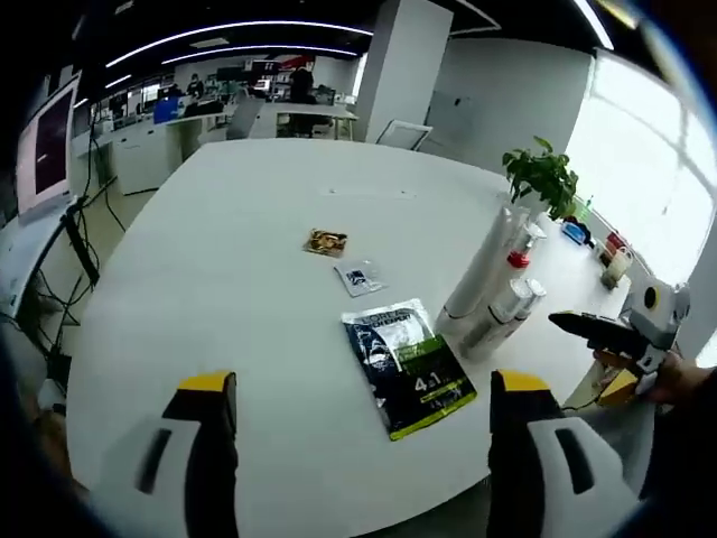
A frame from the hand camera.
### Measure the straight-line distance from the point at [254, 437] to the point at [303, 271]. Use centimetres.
I'd say 23.2 centimetres.

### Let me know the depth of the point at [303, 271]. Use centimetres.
Somewhere near 33.5 centimetres.

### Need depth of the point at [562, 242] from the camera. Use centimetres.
The depth is 73.7 centimetres.

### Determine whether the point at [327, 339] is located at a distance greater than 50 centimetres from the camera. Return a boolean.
false

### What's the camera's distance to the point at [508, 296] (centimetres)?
Approximately 20.9 centimetres.

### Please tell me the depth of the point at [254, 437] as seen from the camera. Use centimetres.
Its depth is about 16.2 centimetres.

